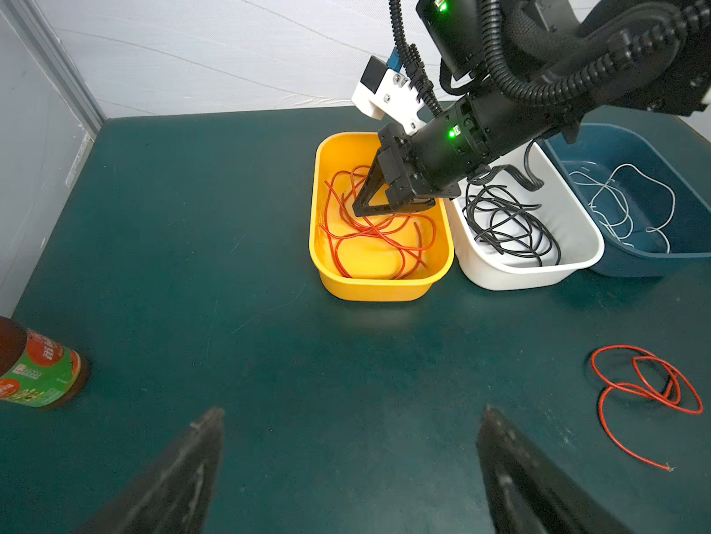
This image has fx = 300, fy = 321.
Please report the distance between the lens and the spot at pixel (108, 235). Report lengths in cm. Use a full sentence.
Looking through the camera, the spot at pixel (108, 235) is about 40.4 centimeters away.
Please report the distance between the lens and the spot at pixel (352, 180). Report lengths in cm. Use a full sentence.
Looking through the camera, the spot at pixel (352, 180) is about 46.9 centimeters away.
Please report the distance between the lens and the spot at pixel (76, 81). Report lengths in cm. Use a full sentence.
Looking through the camera, the spot at pixel (76, 81) is about 48.6 centimeters away.
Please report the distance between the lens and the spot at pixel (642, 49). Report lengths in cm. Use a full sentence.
Looking through the camera, the spot at pixel (642, 49) is about 14.1 centimeters away.
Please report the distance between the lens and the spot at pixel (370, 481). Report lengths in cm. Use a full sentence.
Looking through the camera, the spot at pixel (370, 481) is about 28.0 centimeters away.
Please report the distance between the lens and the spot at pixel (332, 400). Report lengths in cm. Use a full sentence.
Looking through the camera, the spot at pixel (332, 400) is about 31.3 centimeters away.
